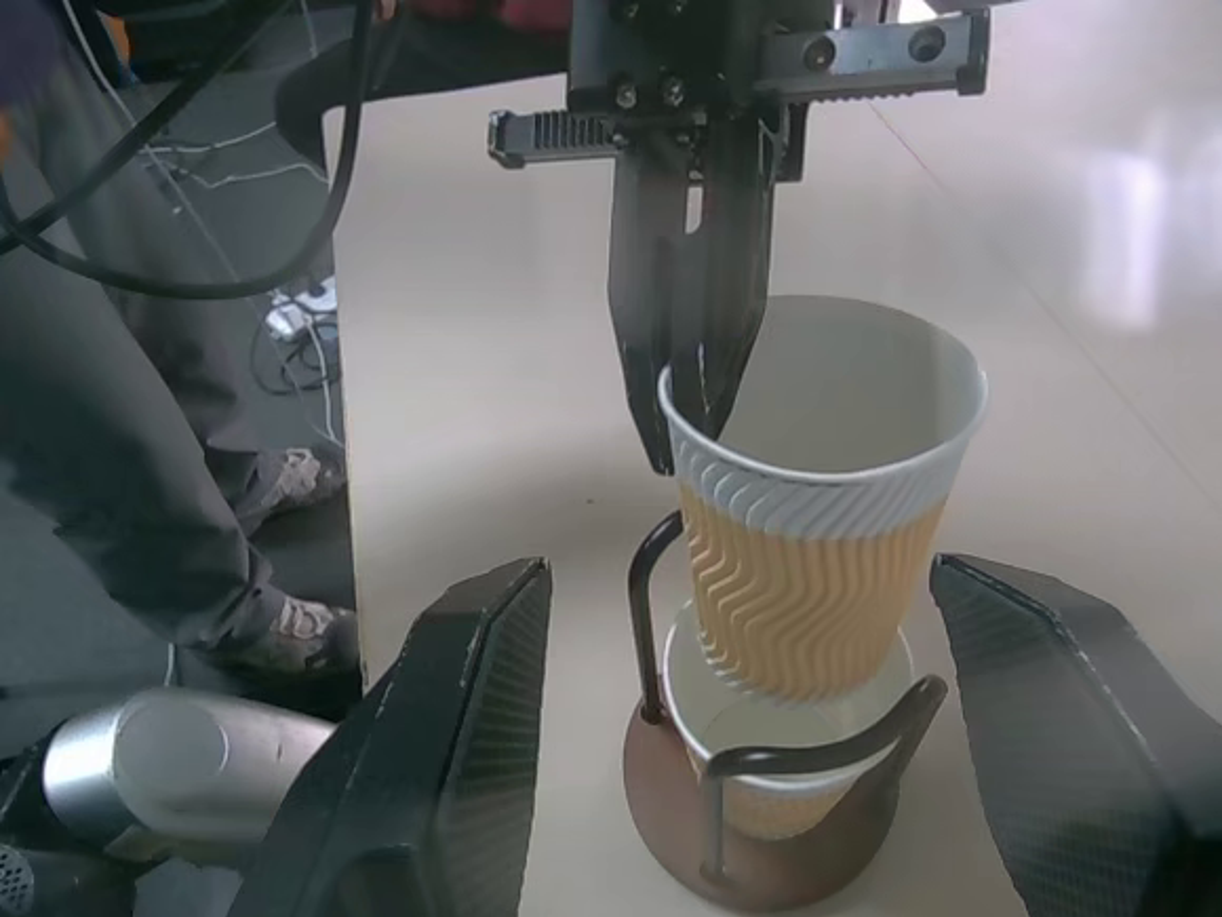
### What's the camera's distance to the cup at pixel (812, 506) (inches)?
6.5 in.

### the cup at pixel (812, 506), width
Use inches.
2.5 in.

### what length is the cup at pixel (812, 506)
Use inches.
4.0 in.

